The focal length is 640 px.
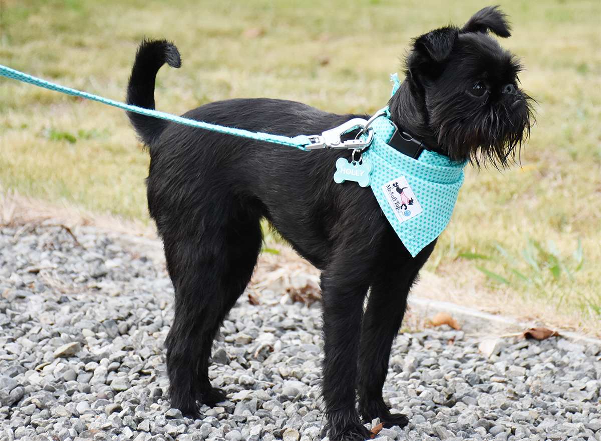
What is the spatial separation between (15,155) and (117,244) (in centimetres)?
193

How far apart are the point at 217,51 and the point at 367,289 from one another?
952 cm

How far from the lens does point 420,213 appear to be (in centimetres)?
254

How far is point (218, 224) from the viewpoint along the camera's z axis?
9.68ft

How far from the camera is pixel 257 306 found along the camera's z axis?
176 inches

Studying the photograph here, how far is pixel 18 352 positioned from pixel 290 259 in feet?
6.93

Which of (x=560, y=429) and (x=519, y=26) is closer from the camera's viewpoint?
(x=560, y=429)

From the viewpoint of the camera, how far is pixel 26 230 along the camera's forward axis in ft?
17.1

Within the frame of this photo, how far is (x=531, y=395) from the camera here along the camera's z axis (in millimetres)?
3340

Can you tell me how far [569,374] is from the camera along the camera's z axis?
3.48 metres

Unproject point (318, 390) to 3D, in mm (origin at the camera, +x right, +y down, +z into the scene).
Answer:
(92, 878, 3307)

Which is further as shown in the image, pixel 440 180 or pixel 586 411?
pixel 586 411

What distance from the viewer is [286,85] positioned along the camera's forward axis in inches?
357

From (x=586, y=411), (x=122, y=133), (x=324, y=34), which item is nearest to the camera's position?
(x=586, y=411)

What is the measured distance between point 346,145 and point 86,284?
2626 millimetres

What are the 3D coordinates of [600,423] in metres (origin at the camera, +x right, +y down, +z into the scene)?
(1.38, 0.94, 2.96)

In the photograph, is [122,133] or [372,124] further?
[122,133]

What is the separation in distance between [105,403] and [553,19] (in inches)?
544

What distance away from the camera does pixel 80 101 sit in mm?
9148

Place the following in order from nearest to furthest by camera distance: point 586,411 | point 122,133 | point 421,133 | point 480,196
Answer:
point 421,133, point 586,411, point 480,196, point 122,133

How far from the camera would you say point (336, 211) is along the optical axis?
268cm

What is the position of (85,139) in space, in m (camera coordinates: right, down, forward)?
(-2.45, -0.92, 7.34)

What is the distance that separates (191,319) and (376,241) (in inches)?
40.0
